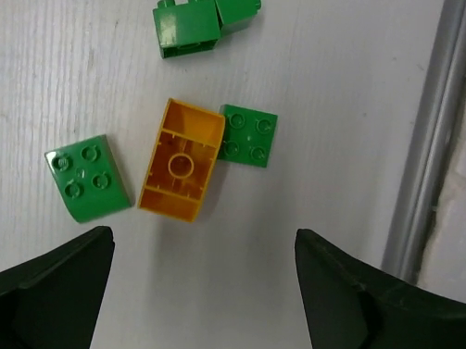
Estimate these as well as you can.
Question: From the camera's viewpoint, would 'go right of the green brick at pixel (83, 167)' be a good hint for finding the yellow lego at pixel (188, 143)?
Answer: yes

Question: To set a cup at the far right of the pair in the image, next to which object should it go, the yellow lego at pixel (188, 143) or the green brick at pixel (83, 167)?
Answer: the yellow lego

